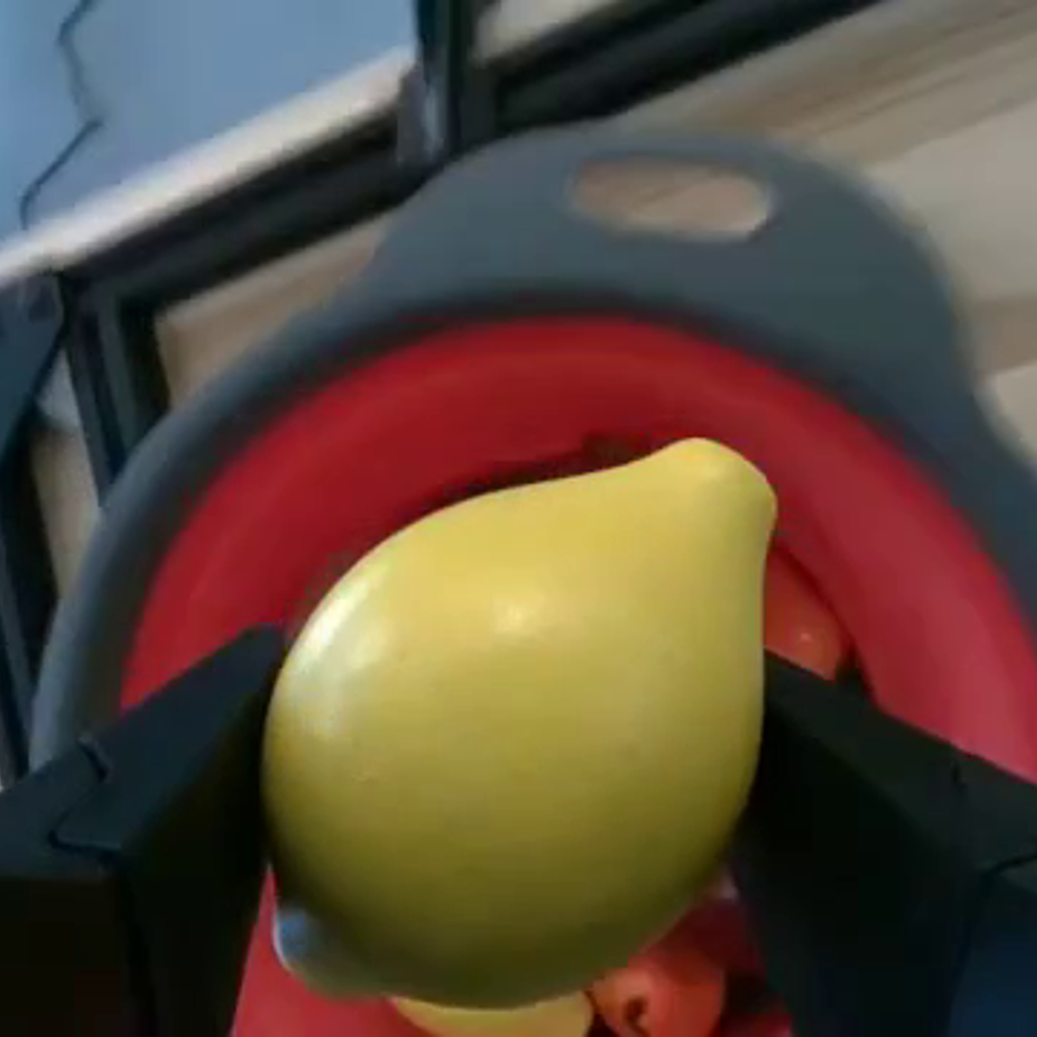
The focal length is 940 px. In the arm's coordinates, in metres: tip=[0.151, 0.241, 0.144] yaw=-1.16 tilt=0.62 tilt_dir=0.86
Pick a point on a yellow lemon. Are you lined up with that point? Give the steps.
Yellow lemon: at (514, 724)
Where the gripper would land if lowered vertically: (490, 688)
Gap right in the image ≈ 0.009 m
Gap up in the image ≈ -0.004 m
Image right, in the arm's axes = (cos(yaw), sin(yaw)) = (cos(-1.16), sin(-1.16)) = (0.399, -0.917)
Image up, in the arm's axes = (-sin(yaw), cos(yaw)) = (0.917, 0.399)
Move = gap right × image right + gap up × image up = 0.009 × (0.399, -0.917) + (-0.004) × (0.917, 0.399) = (0.000, -0.010) m
Goal = tip + move = (0.151, 0.241) + (0.000, -0.010) = (0.151, 0.231) m
Distance to move = √(0.000² + (-0.010)²) = 0.010 m
Lined up (within 0.02 m)? 0.010 < 0.02, so yes
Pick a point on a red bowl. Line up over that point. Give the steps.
Red bowl: at (629, 332)
Where the gripper would land if lowered vertically: (490, 688)
Gap right in the image ≈ 0.015 m
Gap up in the image ≈ 0.065 m
Image right, in the arm's axes = (cos(yaw), sin(yaw)) = (cos(-1.16), sin(-1.16)) = (0.399, -0.917)
Image up, in the arm's axes = (-sin(yaw), cos(yaw)) = (0.917, 0.399)
Move = gap right × image right + gap up × image up = 0.015 × (0.399, -0.917) + 0.065 × (0.917, 0.399) = (0.066, 0.012) m
Goal = tip + move = (0.151, 0.241) + (0.066, 0.012) = (0.217, 0.253) m
Distance to move = √(0.066² + 0.012²) = 0.067 m
Lined up to begin with (within 0.02 m)? 0.067 ≥ 0.02, so no
